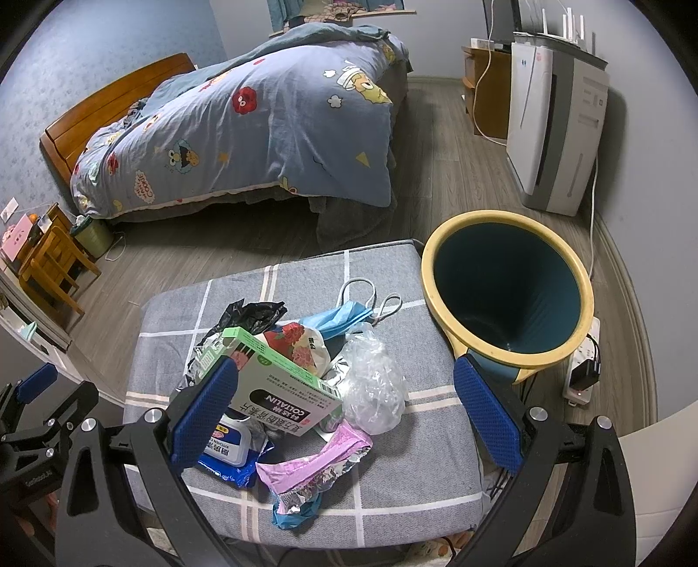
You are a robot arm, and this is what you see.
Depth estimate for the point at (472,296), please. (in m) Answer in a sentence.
Relative to the camera, the point at (472,296) sits at a depth of 0.497 metres.

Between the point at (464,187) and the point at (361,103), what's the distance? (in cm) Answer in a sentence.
The actual distance between the point at (464,187) and the point at (361,103) is close to 57.0 centimetres.

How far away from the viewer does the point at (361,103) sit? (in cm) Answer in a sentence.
The z-distance from the camera to the point at (361,103) is 44.7 centimetres.

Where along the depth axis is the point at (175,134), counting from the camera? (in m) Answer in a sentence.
The point at (175,134) appears at a camera distance of 0.618 metres.

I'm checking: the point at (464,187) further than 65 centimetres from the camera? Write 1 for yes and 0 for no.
1

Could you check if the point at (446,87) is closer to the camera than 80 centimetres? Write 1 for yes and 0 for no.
0

